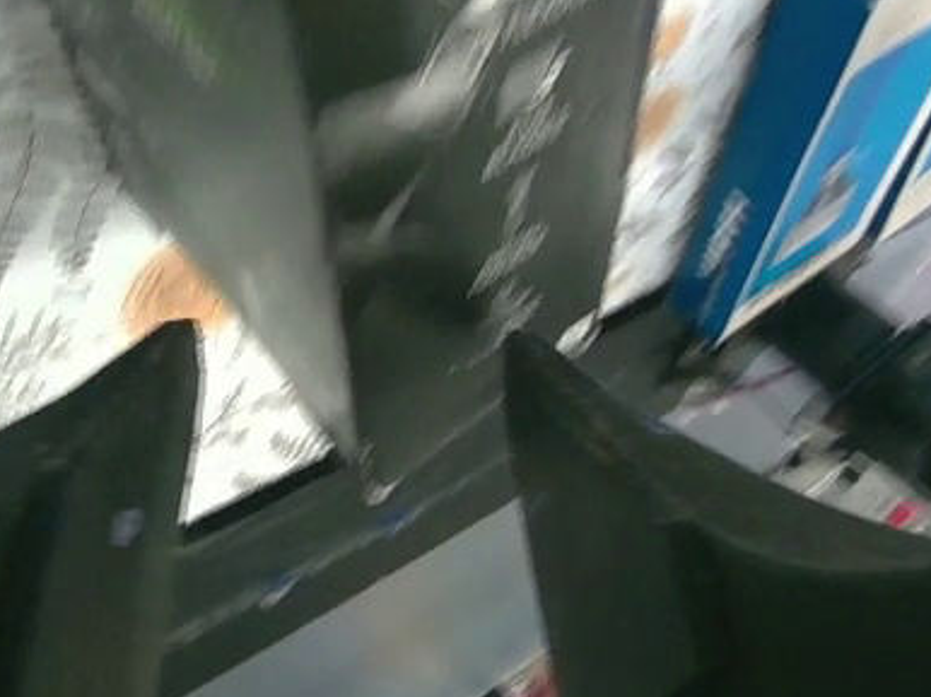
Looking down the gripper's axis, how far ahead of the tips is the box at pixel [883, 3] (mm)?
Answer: Around 182 mm
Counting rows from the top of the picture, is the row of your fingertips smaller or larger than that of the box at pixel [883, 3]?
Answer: Larger
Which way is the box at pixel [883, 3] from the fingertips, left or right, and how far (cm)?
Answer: Right by 17.9 cm
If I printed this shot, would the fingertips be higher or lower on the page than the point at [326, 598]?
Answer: Higher
